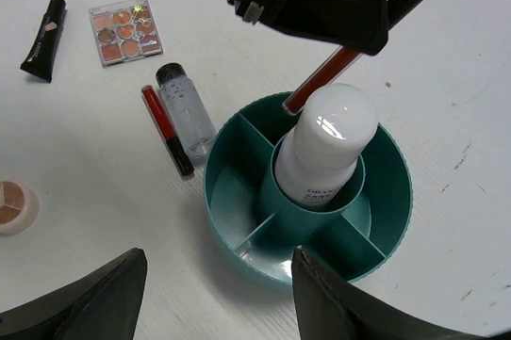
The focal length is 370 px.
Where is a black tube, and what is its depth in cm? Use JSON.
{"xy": [38, 63], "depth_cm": 37.0}
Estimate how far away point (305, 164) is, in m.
0.196
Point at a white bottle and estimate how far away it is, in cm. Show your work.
Location: (321, 151)
Edge pixels: (295, 127), (355, 163)
Size in the image = √((355 - 295)² + (163 - 127)²) = 70 px
True size ≈ 3.6 cm
Distance from the camera = focal length × true size / size in the image = 370 × 3.6 / 70 = 19.0 cm
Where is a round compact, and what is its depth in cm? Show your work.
Location: (8, 204)
Edge pixels: (7, 181), (7, 234)
Size in the image = 234 - 181 = 53 px
True size ≈ 4.8 cm
Distance from the camera = focal length × true size / size in the image = 370 × 4.8 / 53 = 33.5 cm
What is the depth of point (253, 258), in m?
0.317
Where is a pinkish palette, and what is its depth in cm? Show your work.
Location: (123, 25)
Edge pixels: (96, 38), (155, 23)
Size in the image = √((155 - 96)² + (38 - 23)²) = 61 px
True size ≈ 6.6 cm
Distance from the camera = focal length × true size / size in the image = 370 × 6.6 / 61 = 40.0 cm
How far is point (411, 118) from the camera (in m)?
0.387
